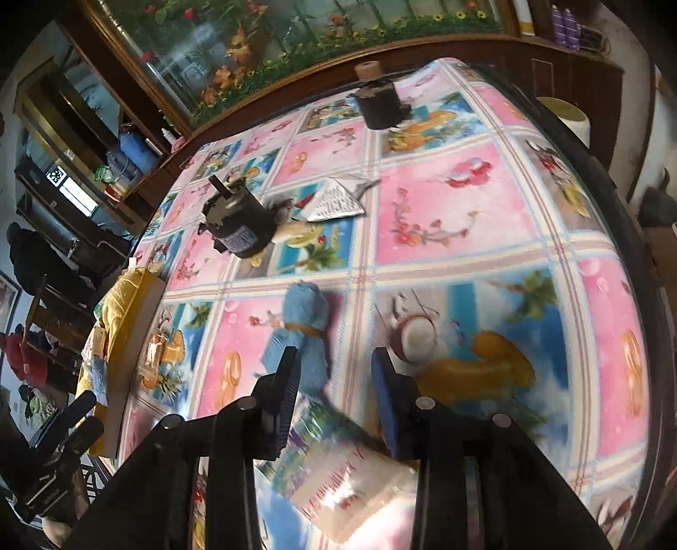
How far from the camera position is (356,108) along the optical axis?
0.36 metres

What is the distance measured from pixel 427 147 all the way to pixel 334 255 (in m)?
0.16

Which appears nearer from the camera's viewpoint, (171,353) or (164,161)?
(171,353)

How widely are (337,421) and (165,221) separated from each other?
51.5 centimetres

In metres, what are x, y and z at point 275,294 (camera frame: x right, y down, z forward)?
(-0.051, 0.006, 0.218)

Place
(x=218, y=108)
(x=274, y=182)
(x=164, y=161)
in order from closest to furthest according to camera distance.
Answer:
(x=274, y=182), (x=218, y=108), (x=164, y=161)

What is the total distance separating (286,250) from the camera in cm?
24.0

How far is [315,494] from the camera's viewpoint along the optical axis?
113mm

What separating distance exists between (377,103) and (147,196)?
1804 millimetres

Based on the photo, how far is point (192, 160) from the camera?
55.1 centimetres

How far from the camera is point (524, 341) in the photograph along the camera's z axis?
11.7cm

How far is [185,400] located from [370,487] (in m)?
0.18

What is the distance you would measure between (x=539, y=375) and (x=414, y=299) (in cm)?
9.5

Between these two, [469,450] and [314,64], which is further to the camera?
[314,64]

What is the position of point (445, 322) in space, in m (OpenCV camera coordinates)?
(0.067, 0.022, 0.149)

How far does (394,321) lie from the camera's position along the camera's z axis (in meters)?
0.17

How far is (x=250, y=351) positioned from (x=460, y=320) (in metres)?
0.16

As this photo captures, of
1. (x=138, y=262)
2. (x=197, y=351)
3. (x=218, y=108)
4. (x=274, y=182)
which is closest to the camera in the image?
(x=197, y=351)

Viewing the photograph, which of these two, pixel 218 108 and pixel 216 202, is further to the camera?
pixel 218 108

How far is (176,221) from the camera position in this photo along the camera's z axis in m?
0.42

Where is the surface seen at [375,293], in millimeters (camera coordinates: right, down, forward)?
(28, 5, 181)

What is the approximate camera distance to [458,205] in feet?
0.61

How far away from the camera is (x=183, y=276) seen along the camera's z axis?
0.30 meters
